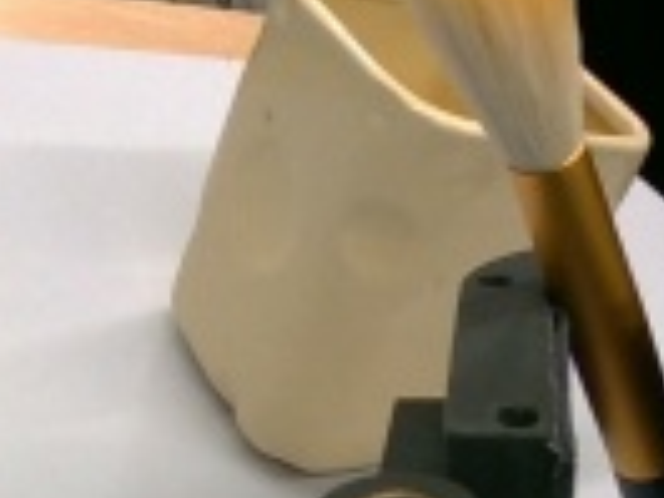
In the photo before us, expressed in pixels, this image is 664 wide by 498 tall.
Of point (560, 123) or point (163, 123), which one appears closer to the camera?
point (560, 123)

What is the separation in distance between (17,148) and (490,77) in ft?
0.981

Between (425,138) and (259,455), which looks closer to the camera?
(425,138)

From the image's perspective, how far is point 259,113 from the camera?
0.265m

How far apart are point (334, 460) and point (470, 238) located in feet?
0.232

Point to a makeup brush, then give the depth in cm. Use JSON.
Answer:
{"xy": [596, 284], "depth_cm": 9.6}

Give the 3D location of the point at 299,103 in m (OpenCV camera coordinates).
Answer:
(-0.006, -0.033, 0.252)

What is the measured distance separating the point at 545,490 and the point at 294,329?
0.184 m

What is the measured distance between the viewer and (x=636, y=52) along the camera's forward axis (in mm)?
1168

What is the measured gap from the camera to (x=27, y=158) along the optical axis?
365mm

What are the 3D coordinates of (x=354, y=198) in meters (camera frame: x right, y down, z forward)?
(0.006, -0.011, 0.238)

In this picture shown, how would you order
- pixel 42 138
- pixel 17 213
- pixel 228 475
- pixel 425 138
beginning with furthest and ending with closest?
pixel 42 138
pixel 17 213
pixel 228 475
pixel 425 138

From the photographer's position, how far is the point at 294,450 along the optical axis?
27.1cm

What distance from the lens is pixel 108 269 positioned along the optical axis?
330mm

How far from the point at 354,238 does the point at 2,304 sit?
11.1 centimetres

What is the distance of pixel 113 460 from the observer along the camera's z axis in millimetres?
268

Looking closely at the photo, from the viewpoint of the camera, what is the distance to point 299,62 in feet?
0.825

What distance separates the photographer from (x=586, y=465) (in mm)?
328
